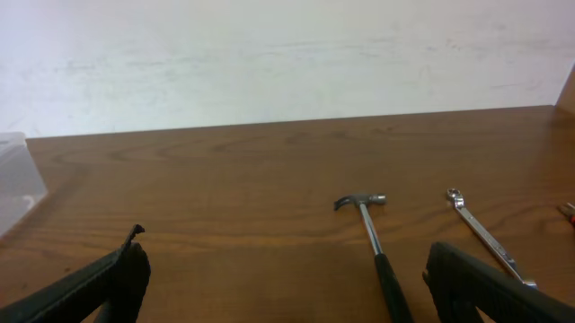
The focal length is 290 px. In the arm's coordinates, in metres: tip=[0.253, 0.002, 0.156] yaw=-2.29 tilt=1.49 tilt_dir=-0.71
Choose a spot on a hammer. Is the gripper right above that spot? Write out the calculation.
Hammer: at (396, 301)
Spot straight below the gripper: below the image
Offset right in the image ≈ 0.080 m
Offset up in the image ≈ 0.093 m
Image right, in the arm's axes = (cos(yaw), sin(yaw)) = (cos(-2.29), sin(-2.29)) = (-0.659, -0.752)
Image up, in the arm's axes = (-sin(yaw), cos(yaw)) = (0.752, -0.659)
Move = offset right × image right + offset up × image up = 0.080 × (-0.659, -0.752) + 0.093 × (0.752, -0.659) = (0.017, -0.121) m
Goal = tip + move = (0.253, 0.002) + (0.017, -0.121) = (0.270, -0.119) m
Length of the move = √(0.017² + (-0.121)²) = 0.122 m
Lined up (within 0.02 m)? 0.122 ≥ 0.02, so no
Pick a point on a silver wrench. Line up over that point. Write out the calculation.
Silver wrench: at (496, 248)
Spot straight below the gripper: below the image
Offset right in the image ≈ 0.201 m
Offset up in the image ≈ 0.152 m
Image right, in the arm's axes = (cos(yaw), sin(yaw)) = (cos(-2.29), sin(-2.29)) = (-0.659, -0.752)
Image up, in the arm's axes = (-sin(yaw), cos(yaw)) = (0.752, -0.659)
Move = offset right × image right + offset up × image up = 0.201 × (-0.659, -0.752) + 0.152 × (0.752, -0.659) = (-0.018, -0.251) m
Goal = tip + move = (0.253, 0.002) + (-0.018, -0.251) = (0.235, -0.249) m
Length of the move = √((-0.018)² + (-0.251)²) = 0.252 m
Lined up to begin with (within 0.02 m)? 0.252 ≥ 0.02, so no
